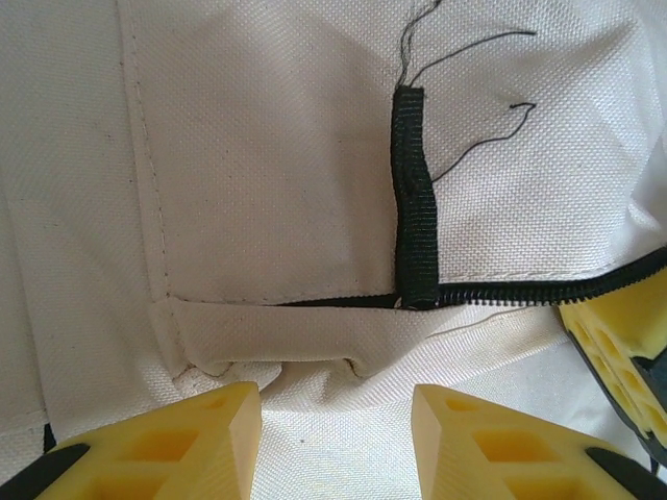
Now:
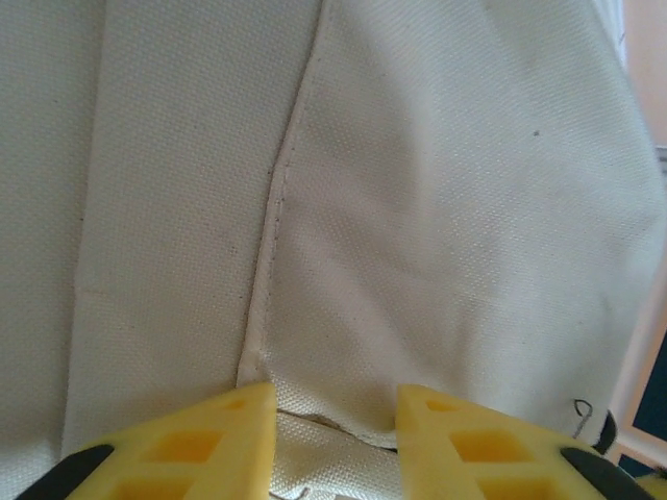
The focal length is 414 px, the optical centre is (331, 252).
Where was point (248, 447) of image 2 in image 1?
on the gripper
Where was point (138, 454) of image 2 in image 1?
on the gripper
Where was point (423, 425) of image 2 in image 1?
on the gripper
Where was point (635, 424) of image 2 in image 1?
out of view
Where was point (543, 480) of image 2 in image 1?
on the gripper
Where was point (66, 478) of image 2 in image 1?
on the gripper
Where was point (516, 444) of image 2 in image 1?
on the gripper
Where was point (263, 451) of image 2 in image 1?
on the gripper
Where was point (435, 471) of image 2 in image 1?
on the gripper
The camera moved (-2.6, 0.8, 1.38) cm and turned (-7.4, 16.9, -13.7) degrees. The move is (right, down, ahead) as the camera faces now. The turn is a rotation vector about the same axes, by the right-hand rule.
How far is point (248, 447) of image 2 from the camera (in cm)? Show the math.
Match in image 1: it moves with the camera, so can't triangulate
Depth by eye ≈ 6.8 cm
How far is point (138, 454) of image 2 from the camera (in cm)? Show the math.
Match in image 1: it moves with the camera, so can't triangulate
Depth by eye ≈ 6.3 cm
